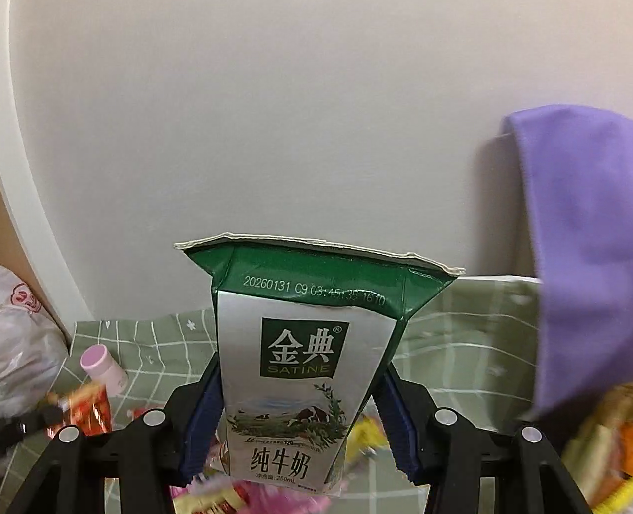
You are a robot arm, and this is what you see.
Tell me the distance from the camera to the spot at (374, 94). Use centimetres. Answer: Depth: 22.1 cm.
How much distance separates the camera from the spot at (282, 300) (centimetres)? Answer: Estimated at 8.3 cm.
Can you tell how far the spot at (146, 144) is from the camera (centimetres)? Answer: I'd say 25.5 cm.
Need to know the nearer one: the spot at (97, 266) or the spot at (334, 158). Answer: That's the spot at (334, 158).
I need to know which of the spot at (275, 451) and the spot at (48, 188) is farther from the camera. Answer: The spot at (48, 188), by depth.
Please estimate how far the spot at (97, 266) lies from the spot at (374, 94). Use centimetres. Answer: 39.3 cm or so.
